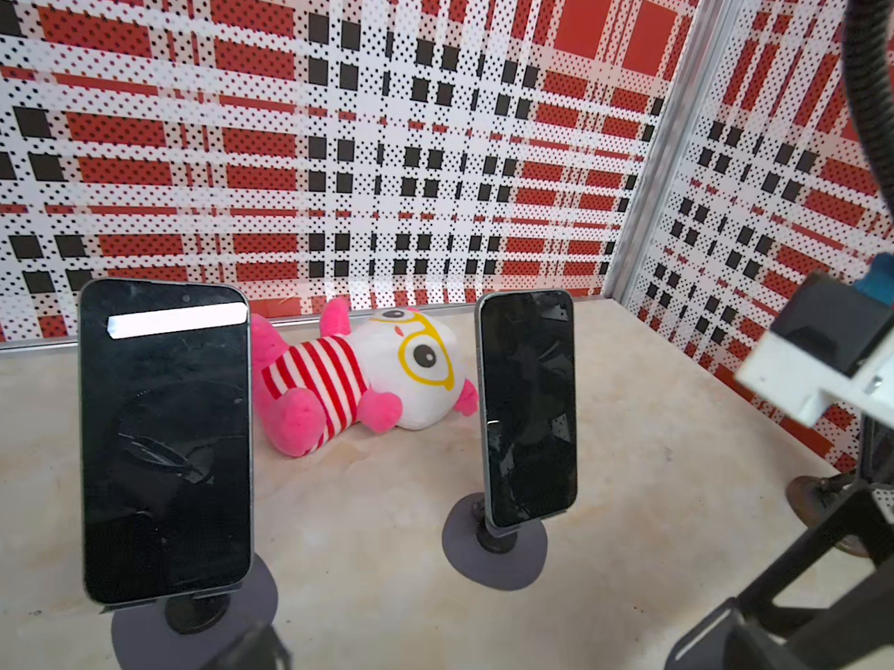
If the plain phone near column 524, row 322 were moved to the other side of the plush toy, which way would it travel in the picture, left or right?
(A) left
(B) right
A
Drawing a vertical divider line midway between the plush toy and the plain phone, which side of it is the plush toy on, right or left?
(A) right
(B) left
B
